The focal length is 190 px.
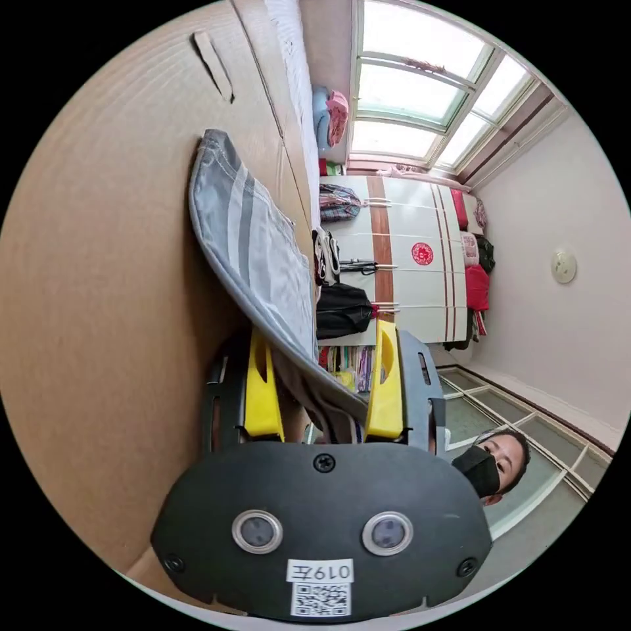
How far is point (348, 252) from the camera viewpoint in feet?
9.18

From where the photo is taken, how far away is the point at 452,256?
264.4 centimetres

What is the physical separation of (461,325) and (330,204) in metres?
3.08

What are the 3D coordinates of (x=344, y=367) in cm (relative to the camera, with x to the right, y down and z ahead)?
(44.0, 77.1, 291.5)

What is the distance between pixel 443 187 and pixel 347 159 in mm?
1887

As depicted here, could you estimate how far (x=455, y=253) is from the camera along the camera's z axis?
103.51 inches

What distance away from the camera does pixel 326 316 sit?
8.647 ft

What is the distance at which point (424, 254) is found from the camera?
8.862 feet

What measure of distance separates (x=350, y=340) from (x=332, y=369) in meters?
0.56

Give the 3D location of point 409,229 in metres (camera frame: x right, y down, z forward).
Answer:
(1.557, -1.534, 2.678)

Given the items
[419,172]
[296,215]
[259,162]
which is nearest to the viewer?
[259,162]

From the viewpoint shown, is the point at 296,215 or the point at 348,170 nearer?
the point at 296,215

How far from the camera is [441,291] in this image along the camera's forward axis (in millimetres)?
2740

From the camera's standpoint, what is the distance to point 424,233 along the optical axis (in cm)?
265.7

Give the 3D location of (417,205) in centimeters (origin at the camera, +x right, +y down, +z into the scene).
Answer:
(174.2, -200.5, 259.6)

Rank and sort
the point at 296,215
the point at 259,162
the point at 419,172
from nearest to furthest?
1. the point at 259,162
2. the point at 296,215
3. the point at 419,172

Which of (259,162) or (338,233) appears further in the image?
(338,233)

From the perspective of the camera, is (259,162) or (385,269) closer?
(259,162)

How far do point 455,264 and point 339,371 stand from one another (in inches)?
109.27

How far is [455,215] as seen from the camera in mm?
2529

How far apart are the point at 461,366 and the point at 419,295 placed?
2.44 metres

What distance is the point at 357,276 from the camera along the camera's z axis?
2.81 metres

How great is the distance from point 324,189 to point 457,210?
252.3 cm
